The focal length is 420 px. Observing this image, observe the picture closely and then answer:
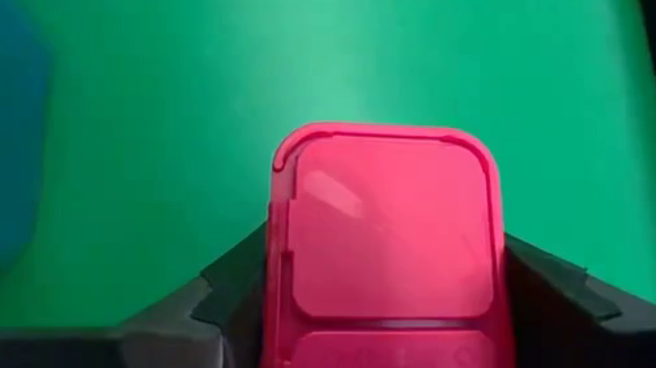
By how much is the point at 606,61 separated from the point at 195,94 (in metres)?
0.213

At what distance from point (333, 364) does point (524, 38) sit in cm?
20.5

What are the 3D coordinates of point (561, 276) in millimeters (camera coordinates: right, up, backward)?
(40, -16, -72)

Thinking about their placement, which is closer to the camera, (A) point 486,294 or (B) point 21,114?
(A) point 486,294

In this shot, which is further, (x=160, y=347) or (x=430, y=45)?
(x=430, y=45)

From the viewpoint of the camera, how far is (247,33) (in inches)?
7.98

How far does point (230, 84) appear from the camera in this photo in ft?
0.650

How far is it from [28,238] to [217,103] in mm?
95

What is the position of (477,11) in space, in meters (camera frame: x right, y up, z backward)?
(0.079, 0.091, -0.216)

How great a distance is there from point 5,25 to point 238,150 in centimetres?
9.6

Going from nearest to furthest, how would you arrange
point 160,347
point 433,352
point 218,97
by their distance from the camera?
point 160,347
point 433,352
point 218,97

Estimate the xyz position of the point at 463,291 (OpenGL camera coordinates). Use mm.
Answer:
(25, -20, -79)

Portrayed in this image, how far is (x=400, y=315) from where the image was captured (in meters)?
0.078

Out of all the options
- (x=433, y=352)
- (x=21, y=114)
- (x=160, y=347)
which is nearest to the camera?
(x=160, y=347)

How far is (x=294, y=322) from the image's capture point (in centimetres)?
7.7

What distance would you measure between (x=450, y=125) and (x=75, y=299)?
0.183 m

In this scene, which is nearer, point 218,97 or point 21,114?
point 21,114

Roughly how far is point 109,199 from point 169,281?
4.4cm

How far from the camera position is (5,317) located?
0.175 m

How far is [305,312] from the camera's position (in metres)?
0.076

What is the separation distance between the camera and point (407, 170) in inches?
3.34

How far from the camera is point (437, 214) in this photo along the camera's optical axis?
8.3 centimetres

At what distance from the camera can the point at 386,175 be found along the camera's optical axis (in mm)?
84
